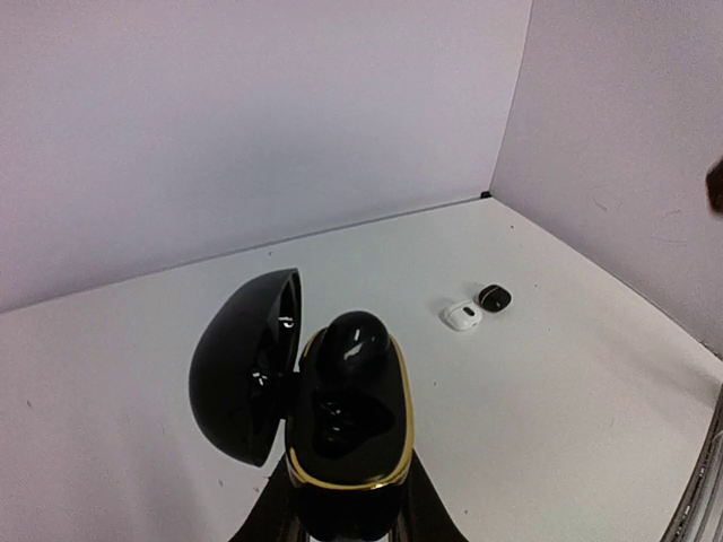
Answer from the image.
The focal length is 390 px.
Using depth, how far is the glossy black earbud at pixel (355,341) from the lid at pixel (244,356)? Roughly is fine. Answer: ~25 millimetres
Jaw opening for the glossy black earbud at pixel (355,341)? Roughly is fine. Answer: Around 16 millimetres, I'd say.
